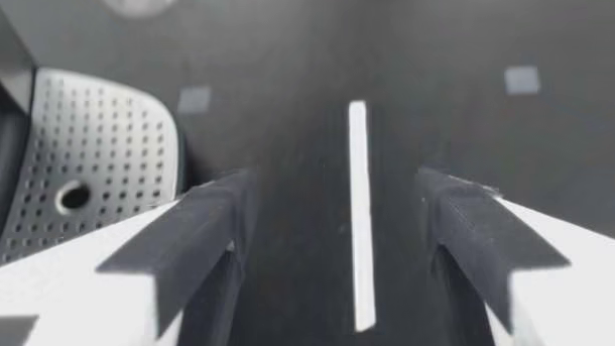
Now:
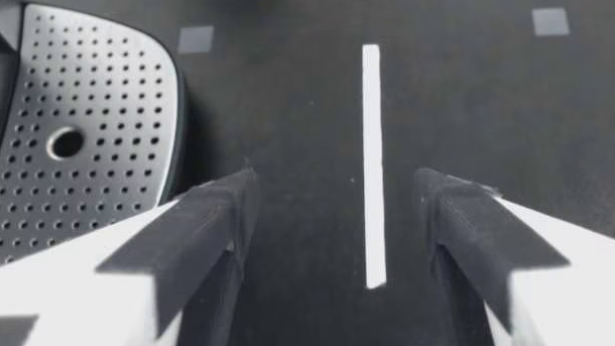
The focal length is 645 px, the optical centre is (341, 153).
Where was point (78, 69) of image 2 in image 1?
[85, 128]
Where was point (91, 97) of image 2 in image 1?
[97, 154]
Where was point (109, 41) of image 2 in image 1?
[114, 103]
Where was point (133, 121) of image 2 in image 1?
[136, 176]
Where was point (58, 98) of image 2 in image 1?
[67, 155]
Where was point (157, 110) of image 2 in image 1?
[159, 165]
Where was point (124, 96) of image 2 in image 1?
[128, 153]
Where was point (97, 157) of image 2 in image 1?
[103, 210]
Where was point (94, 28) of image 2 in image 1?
[100, 91]
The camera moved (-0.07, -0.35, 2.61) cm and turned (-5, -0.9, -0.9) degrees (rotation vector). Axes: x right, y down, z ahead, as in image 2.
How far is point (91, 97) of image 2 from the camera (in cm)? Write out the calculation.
Match in image 1: (97, 154)
Lens distortion: small
Corrected for the turn = (97, 154) rotated by (5, 0.9, 0.9) degrees = (108, 94)
Shift in x = 108 - 91 = 17 px
Pixels from centre = 108 - 341 = -233 px
Depth = (focal length × move right - pixels from centre × move ahead) / shift = (645 × (-0.07) - (-233) × 2.61) / 17 = (-45.15 - (-608.13)) / 17 = 562.98 / 17 = 33.1 cm
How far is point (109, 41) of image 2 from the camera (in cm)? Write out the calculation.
Match in image 1: (114, 103)
Lens distortion: small
Corrected for the turn = (114, 103) rotated by (5, 0.9, 0.9) degrees = (124, 43)
Shift in x = 124 - 109 = 15 px
Pixels from centre = 124 - 341 = -217 px
Depth = (focal length × move right - pixels from centre × move ahead) / shift = (645 × (-0.07) - (-217) × 2.61) / 15 = (-45.15 - (-566.37)) / 15 = 521.22 / 15 = 34.7 cm
